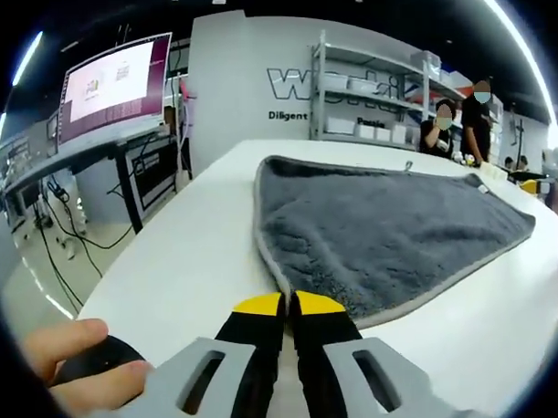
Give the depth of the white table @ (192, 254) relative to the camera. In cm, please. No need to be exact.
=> About 17 centimeters.
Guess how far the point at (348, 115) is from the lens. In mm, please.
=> About 2461 millimeters.
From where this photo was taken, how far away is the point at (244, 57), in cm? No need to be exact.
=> About 200 centimeters.
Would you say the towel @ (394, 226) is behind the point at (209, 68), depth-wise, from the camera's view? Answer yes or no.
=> No.
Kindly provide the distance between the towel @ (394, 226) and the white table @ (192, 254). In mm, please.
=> About 226 millimeters.
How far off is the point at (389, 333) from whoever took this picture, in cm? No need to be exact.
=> About 9 centimeters.
